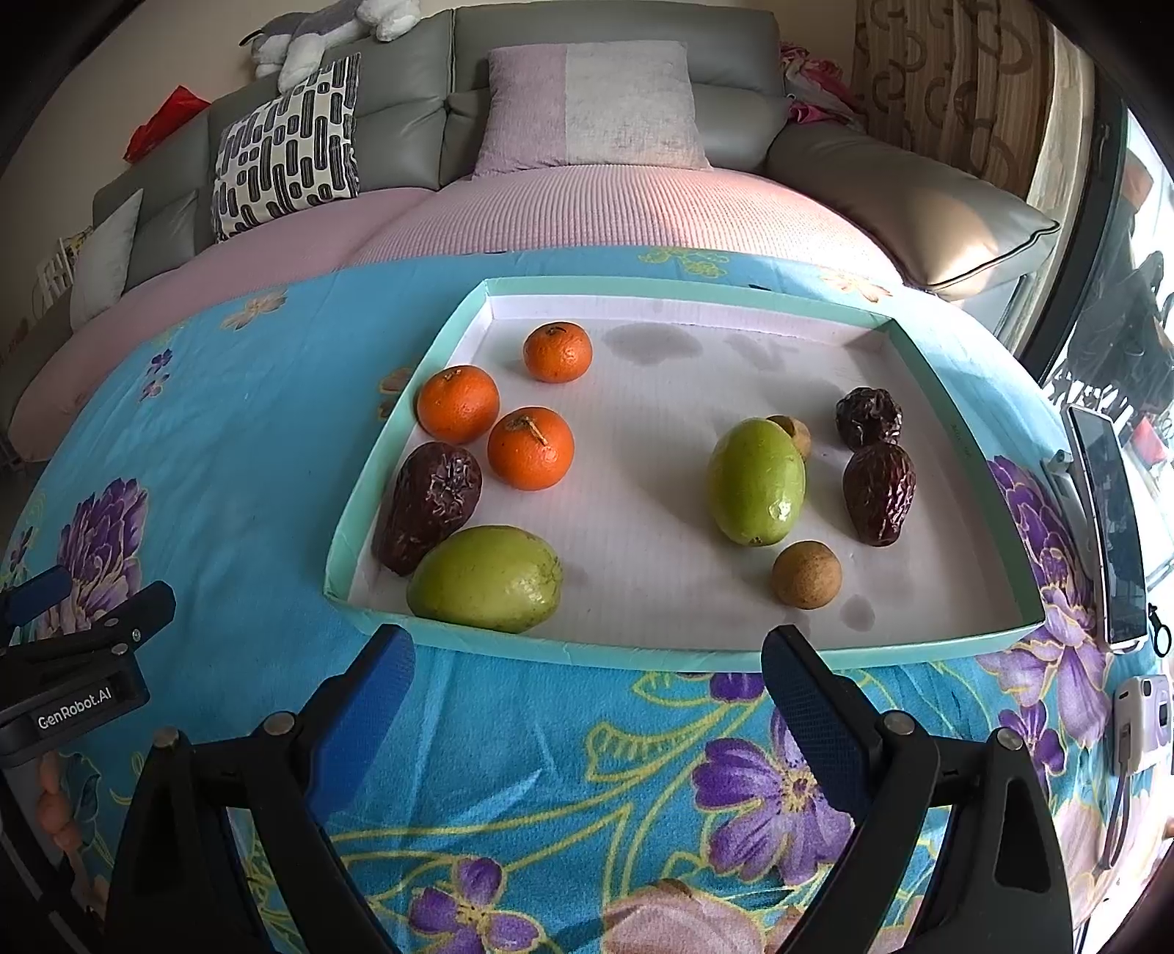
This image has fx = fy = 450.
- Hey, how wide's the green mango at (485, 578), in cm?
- 3.3 centimetres
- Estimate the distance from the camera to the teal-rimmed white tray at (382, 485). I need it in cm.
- 17.9 centimetres
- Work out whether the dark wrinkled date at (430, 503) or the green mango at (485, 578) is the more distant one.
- the dark wrinkled date
